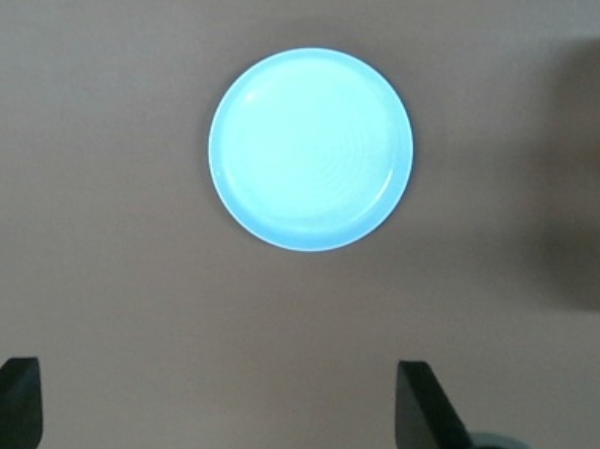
the blue plate located at (x=309, y=150) breadth:
18.7 centimetres
the blue plate located at (x=309, y=150) depth (from camera):
55.9 centimetres
